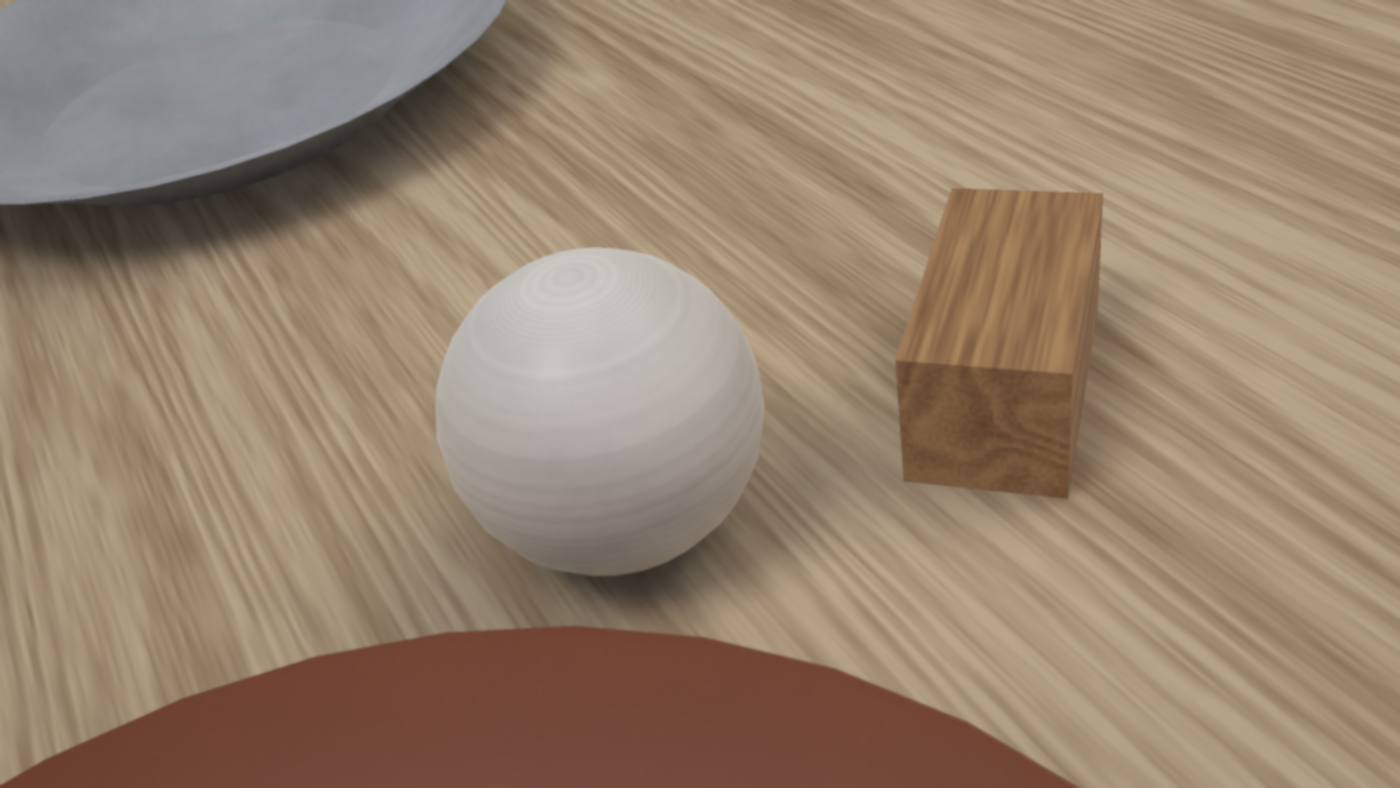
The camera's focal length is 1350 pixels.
- the ball seen at (599, 411) camera range: 0.20m.
- the block seen at (1001, 342) z distance from camera: 0.23m.
- the ball seen at (599, 411) - width: 0.05m.
